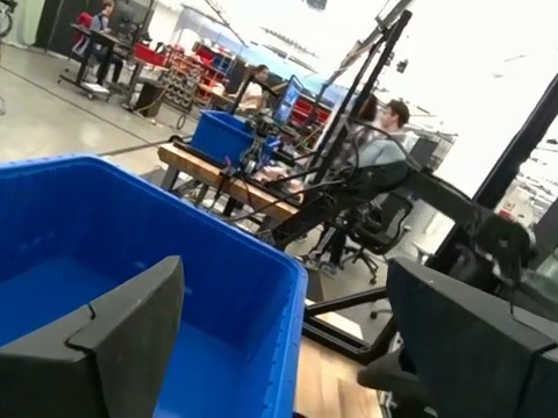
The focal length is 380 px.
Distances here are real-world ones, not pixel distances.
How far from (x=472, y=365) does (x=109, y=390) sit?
6.7 centimetres

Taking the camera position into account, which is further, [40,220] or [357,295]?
[357,295]

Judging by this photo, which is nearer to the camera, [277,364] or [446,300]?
[446,300]

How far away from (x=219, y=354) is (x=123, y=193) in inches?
13.59

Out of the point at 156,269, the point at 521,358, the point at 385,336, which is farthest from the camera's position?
the point at 385,336

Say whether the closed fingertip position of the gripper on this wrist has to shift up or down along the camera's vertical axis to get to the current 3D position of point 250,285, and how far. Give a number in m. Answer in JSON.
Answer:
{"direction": "down", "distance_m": 0.119}

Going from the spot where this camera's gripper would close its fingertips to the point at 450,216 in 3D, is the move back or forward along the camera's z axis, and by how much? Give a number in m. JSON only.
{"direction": "forward", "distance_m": 0.523}

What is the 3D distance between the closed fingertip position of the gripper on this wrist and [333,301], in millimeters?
835

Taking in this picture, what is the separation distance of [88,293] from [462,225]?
25.25 inches

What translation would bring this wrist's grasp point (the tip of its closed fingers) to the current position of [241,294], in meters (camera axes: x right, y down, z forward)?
(-0.075, 0.138, 0.582)

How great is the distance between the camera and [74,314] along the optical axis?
68mm

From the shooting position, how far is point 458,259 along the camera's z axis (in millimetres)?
819

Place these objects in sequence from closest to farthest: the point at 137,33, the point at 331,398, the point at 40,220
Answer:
1. the point at 40,220
2. the point at 331,398
3. the point at 137,33

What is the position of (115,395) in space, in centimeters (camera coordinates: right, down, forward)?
(-2.8, 3.3, 6.3)

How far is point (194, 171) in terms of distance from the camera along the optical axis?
206.6 centimetres

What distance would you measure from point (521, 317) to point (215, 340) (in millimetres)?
698

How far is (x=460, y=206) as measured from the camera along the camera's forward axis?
62.3 cm

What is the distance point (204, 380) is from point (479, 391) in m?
0.610

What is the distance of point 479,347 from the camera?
0.072m

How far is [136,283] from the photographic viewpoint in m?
0.083

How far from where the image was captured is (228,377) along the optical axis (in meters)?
0.638

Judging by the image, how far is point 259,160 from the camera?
7.117 feet

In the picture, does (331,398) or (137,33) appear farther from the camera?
(137,33)

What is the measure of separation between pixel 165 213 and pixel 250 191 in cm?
139.0

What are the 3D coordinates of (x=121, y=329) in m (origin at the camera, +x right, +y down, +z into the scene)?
(-0.028, 0.021, 0.065)

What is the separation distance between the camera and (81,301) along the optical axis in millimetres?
618

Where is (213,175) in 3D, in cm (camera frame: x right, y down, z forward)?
(-36.3, -18.1, 205.2)
